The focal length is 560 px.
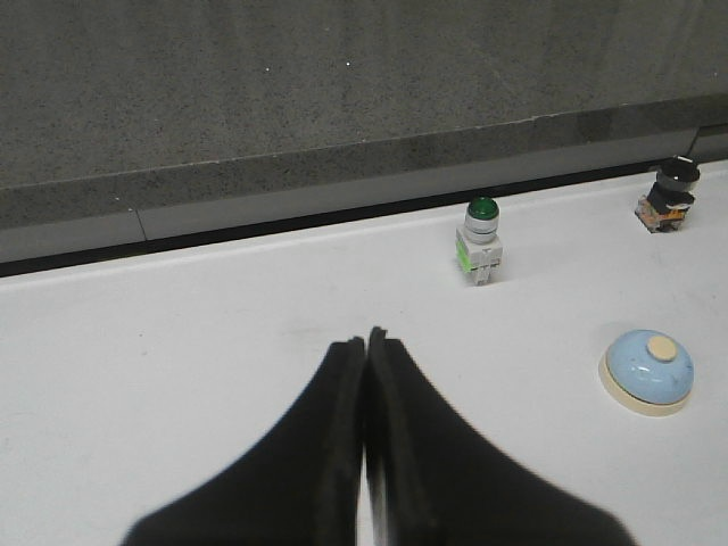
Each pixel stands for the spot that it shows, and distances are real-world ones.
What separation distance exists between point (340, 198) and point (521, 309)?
201 millimetres

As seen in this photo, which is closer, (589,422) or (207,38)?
(589,422)

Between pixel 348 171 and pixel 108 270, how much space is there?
239 millimetres

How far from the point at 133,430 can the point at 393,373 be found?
362 millimetres

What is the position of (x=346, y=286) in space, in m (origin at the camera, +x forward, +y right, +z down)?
(0.503, -0.017, 0.035)

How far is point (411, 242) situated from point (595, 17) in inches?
15.63

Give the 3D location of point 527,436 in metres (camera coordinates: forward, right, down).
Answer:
(0.399, 0.115, 0.134)

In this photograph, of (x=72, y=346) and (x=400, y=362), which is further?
(x=72, y=346)

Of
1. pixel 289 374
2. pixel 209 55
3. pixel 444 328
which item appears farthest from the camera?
pixel 209 55

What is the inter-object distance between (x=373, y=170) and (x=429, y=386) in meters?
0.433

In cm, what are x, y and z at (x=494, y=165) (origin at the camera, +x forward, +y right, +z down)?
(56.6, 13.1, -8.3)

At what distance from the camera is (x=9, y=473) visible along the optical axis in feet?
1.247

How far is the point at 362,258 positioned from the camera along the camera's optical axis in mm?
527

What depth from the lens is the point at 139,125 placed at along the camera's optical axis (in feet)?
1.694

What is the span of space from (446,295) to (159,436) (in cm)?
25.5

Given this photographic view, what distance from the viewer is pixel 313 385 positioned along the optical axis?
0.100 metres

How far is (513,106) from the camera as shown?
0.539 metres

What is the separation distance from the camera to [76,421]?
1.340 feet

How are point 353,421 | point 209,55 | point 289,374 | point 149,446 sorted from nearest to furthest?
point 353,421, point 149,446, point 289,374, point 209,55

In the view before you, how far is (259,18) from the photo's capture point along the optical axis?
2.305 feet

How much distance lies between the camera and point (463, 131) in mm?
512

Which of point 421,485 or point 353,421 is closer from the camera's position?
point 421,485

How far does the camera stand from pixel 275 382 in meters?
0.432
